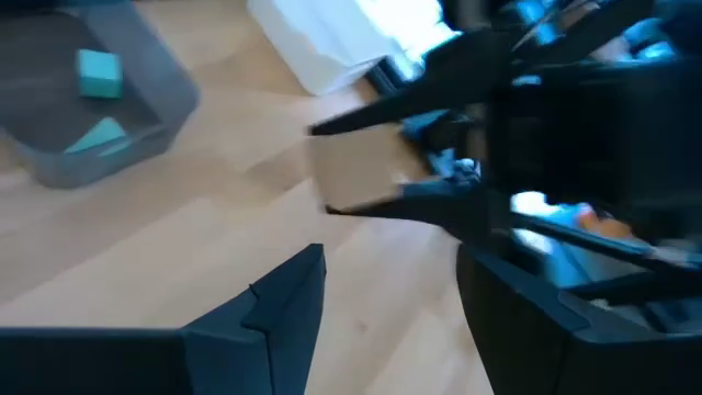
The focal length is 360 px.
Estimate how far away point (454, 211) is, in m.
0.168
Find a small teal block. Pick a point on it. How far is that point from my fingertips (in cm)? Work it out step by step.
Where the fingertips would meet: pixel (387, 264), depth ≈ 11.0 cm
Small teal block: pixel (99, 64), depth ≈ 33.6 cm
Forward = object depth - fingertip depth = 33.6 - 11.0 = 22.6 cm
Right of the fingertips ≈ -25.4 cm
Down from the fingertips ≈ -15.1 cm
Distance = √(forward² + right² + down²) = √(22.6² + (-25.4)² + (-15.1)²) = 37.2 cm
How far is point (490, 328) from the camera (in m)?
0.079
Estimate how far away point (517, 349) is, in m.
0.068
